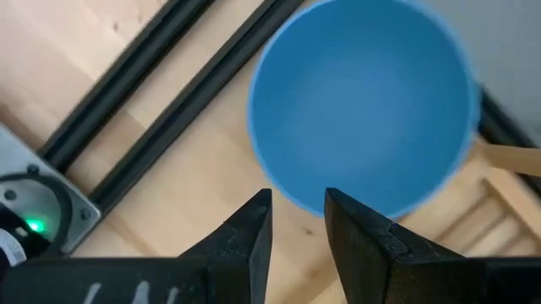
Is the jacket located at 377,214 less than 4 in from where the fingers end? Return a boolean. I don't see the jacket anywhere in the frame.
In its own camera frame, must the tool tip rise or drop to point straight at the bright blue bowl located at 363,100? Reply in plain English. I'd say up.
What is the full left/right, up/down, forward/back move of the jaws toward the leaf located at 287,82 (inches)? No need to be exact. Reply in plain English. I can't find the leaf in this picture.
